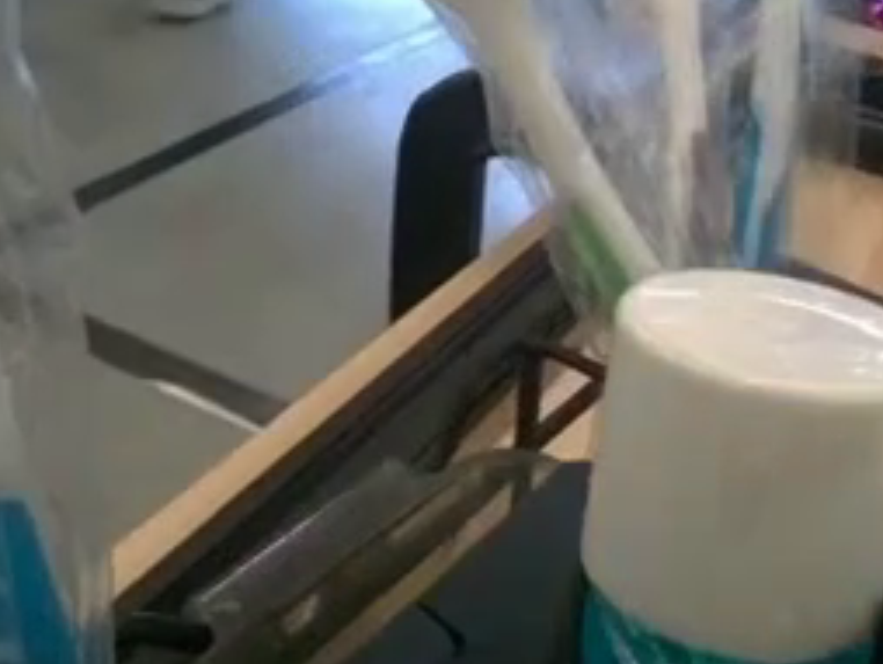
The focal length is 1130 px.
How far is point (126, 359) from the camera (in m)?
1.649
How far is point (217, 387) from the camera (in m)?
1.619
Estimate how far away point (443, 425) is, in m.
0.287
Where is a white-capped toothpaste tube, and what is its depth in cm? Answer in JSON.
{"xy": [770, 384], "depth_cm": 7.1}
